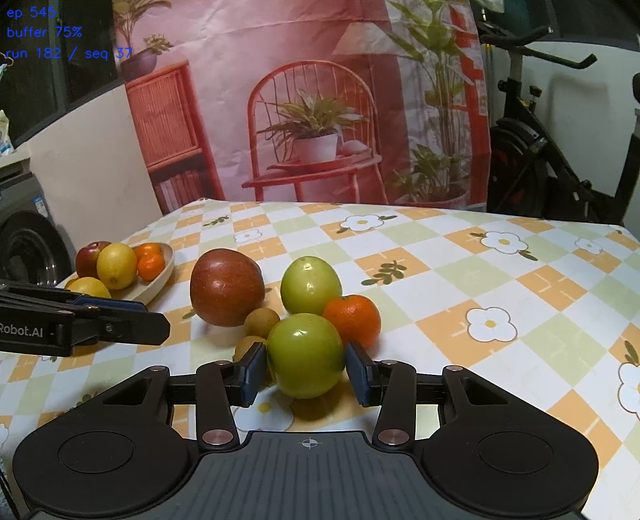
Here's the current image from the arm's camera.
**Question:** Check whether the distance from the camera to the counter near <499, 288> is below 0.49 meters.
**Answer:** Yes

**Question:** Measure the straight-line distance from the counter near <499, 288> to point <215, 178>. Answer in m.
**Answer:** Approx. 0.820 meters

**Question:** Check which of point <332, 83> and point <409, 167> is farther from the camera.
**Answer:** Point <409, 167>

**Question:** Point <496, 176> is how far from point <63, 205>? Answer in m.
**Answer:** Approx. 1.890 meters

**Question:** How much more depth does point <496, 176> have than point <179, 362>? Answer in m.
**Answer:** Approx. 0.819 meters

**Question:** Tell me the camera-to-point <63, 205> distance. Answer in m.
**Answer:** Approx. 0.964 meters

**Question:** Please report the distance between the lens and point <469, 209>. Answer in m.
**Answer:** Approx. 1.070 meters

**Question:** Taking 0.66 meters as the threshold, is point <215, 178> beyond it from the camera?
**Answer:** Yes

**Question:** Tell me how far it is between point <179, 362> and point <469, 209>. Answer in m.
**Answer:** Approx. 1.204 meters

